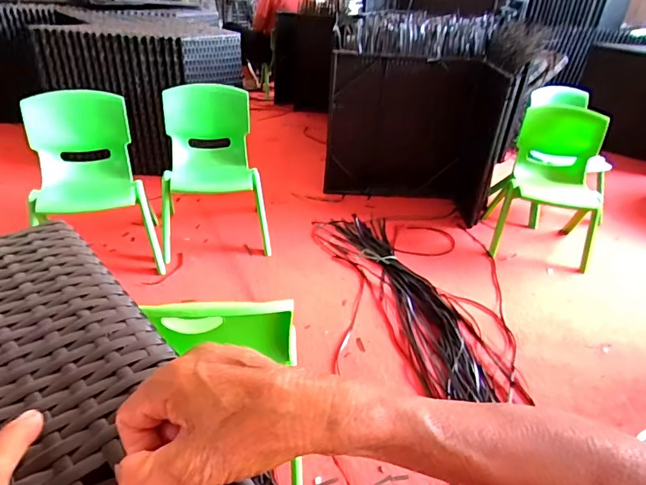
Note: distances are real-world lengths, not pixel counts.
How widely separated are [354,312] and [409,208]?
2.410 feet

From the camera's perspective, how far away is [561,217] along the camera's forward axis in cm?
167.3

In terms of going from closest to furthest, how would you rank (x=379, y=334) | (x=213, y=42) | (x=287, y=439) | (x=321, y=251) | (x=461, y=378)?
(x=287, y=439) < (x=461, y=378) < (x=379, y=334) < (x=321, y=251) < (x=213, y=42)

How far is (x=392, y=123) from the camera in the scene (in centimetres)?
199.3

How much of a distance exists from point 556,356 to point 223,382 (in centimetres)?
128.1

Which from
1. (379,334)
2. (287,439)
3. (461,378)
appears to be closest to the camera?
(287,439)

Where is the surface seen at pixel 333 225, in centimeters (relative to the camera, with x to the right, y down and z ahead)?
(4.2, -6.9, 181.5)

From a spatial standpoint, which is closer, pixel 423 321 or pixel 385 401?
pixel 385 401

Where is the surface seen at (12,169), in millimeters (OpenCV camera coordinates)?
(-1394, -330, 2055)

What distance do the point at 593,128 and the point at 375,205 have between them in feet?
2.794

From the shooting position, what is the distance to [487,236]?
5.836 ft

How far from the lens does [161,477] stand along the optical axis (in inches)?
7.91

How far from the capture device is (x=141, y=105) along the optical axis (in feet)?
6.463

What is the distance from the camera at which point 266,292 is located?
1.430 m

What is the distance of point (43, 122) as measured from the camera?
4.574ft

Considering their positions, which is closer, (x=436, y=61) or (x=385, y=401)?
(x=385, y=401)

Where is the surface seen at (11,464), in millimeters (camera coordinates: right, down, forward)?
(-145, 104, 213)

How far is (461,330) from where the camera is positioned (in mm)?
1328

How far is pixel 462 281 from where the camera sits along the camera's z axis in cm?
157.7

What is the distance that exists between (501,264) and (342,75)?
94.5 cm

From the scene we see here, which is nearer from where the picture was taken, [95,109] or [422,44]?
[95,109]

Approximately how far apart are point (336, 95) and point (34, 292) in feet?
5.283

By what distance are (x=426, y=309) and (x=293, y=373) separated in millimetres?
1234
